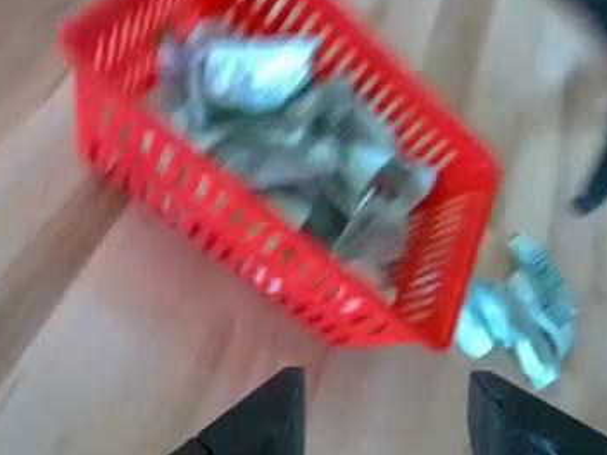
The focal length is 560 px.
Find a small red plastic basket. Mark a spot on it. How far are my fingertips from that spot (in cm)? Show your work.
Where the fingertips would meet: at (395, 401), depth ≈ 11.0 cm
Small red plastic basket: at (130, 143), depth ≈ 17.1 cm
Forward = object depth - fingertip depth = 17.1 - 11.0 = 6.1 cm
Right of the fingertips ≈ -7.6 cm
Down from the fingertips ≈ -6.8 cm
Distance = √(forward² + right² + down²) = √(6.1² + (-7.6)² + (-6.8)²) = 11.9 cm
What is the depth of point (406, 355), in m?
0.259
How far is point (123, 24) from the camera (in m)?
0.168
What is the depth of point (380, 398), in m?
0.243
